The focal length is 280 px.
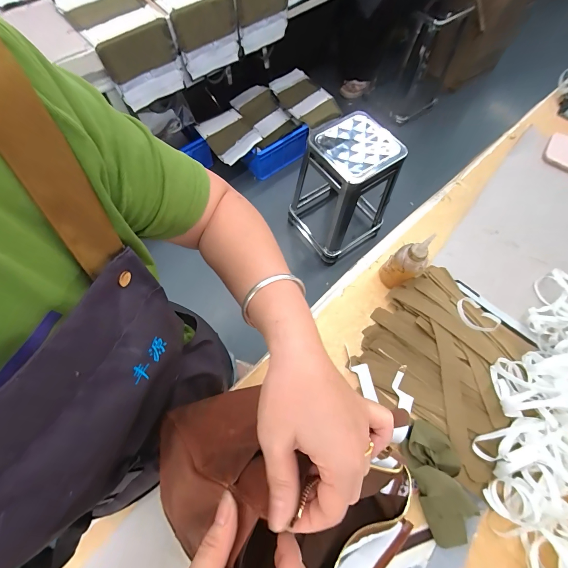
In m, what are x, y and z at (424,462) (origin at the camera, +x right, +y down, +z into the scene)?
(0.216, 0.276, 0.437)

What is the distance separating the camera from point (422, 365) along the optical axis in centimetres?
50.3

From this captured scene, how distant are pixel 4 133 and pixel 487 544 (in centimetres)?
70.7

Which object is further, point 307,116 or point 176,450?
point 307,116

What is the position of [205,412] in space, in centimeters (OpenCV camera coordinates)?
(-9.0, 14.7, 32.5)

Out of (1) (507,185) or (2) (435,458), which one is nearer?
(2) (435,458)

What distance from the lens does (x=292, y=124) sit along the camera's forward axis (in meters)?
1.60

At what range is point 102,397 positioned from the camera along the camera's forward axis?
0.20 m

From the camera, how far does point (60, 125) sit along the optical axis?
15.7cm

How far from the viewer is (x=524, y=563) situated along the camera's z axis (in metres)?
0.42

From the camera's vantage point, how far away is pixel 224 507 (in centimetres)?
20.5

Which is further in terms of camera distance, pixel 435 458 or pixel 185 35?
pixel 185 35

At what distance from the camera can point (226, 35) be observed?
1047 mm

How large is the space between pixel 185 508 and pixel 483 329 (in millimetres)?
515

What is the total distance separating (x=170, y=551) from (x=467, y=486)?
1.533 ft

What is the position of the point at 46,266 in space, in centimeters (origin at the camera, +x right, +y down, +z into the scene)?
(-13.8, -1.0, 16.5)

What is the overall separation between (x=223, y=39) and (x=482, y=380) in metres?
1.33

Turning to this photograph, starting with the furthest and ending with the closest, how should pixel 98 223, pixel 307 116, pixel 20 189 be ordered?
pixel 307 116
pixel 98 223
pixel 20 189

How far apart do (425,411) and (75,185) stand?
572mm

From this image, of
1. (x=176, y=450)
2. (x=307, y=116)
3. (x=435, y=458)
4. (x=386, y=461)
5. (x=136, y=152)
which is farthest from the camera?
(x=307, y=116)

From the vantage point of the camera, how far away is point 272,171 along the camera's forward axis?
1606mm

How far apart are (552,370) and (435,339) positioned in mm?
156

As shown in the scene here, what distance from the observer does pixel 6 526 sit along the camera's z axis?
0.549 ft
